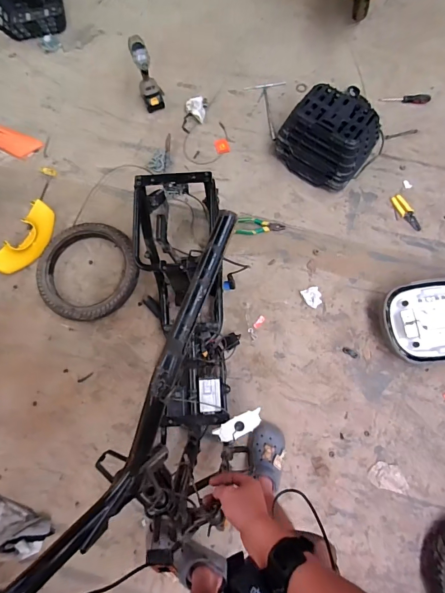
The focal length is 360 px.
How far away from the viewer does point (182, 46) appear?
162.5 centimetres

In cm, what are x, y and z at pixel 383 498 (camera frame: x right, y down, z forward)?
(50.9, 64.0, 114.5)

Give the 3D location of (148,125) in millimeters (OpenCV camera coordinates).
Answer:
(-312, -718, 1523)

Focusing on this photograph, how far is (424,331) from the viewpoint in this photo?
122.3 cm

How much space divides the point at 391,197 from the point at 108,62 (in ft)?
4.501

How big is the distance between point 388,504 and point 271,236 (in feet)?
3.192

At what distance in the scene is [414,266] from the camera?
4.483 ft

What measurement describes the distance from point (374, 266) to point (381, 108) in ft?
2.252

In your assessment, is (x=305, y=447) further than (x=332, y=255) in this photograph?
No

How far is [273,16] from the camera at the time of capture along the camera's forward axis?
1.635 m

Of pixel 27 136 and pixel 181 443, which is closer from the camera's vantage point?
pixel 181 443

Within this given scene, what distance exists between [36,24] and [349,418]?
82.67 inches

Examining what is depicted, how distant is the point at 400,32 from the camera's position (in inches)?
63.30

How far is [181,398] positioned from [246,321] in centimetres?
35.6

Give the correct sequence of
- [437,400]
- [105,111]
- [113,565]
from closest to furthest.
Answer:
1. [113,565]
2. [437,400]
3. [105,111]

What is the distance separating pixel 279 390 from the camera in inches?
48.65

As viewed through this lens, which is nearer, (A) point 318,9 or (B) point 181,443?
(B) point 181,443

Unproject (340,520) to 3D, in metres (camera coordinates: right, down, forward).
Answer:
(0.370, 0.698, 1.130)

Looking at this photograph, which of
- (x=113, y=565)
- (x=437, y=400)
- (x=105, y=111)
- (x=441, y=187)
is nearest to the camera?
(x=113, y=565)

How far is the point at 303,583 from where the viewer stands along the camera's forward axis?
40.4 cm

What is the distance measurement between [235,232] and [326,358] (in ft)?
1.850

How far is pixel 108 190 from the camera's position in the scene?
4.609 feet

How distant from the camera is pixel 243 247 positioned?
1.369 meters
